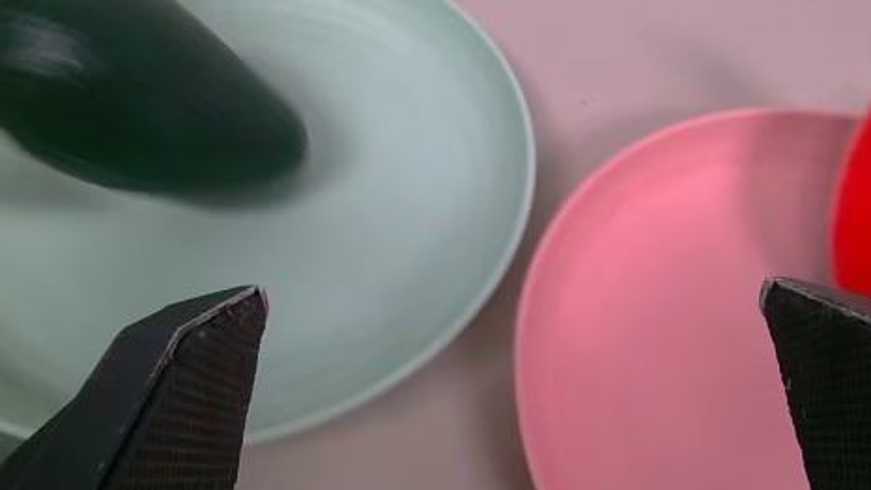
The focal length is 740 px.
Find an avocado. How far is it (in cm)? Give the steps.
Location: (105, 81)
Edge pixels: (65, 170), (196, 19)
Apparent size = √((196 − 65)² + (170 − 19)²) = 200 px
True size ≈ 5.8 cm
Distance = focal length × true size ÷ apparent size = 740 × 5.8 ÷ 200 = 21.5 cm
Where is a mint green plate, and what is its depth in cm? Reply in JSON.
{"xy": [2, 268], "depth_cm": 21.0}
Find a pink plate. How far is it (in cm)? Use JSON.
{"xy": [658, 432], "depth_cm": 19.2}
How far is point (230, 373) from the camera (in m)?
0.089
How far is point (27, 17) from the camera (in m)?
0.195
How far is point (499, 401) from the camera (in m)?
0.198
